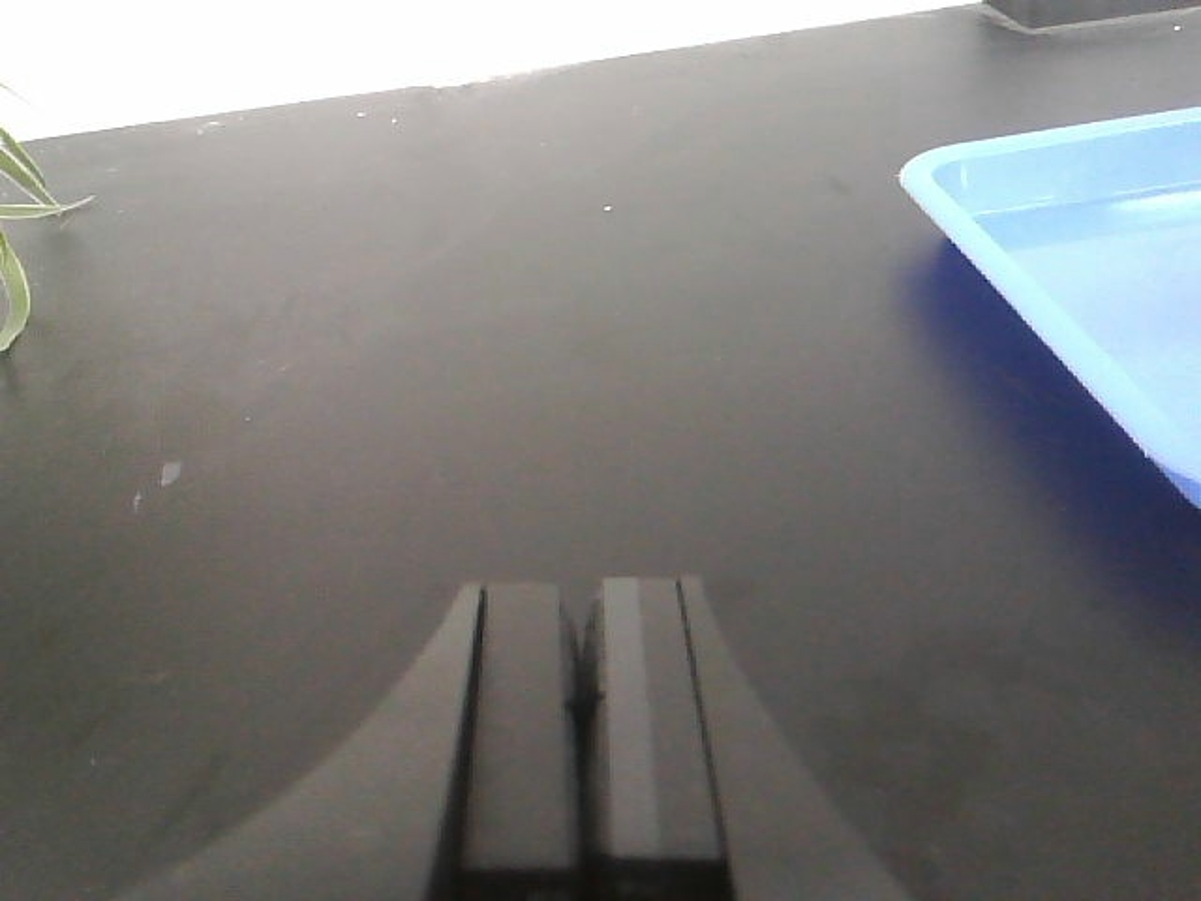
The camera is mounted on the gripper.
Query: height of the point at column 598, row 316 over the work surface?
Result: roughly 0cm
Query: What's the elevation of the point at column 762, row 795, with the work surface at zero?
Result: roughly 14cm
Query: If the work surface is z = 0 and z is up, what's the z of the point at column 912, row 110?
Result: roughly 0cm
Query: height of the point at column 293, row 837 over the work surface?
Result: roughly 15cm
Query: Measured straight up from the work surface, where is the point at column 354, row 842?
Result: roughly 15cm
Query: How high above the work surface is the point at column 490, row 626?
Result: roughly 14cm
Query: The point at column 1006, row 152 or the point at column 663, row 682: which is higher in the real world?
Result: the point at column 663, row 682
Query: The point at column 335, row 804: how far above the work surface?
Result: roughly 15cm
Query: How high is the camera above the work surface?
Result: roughly 22cm
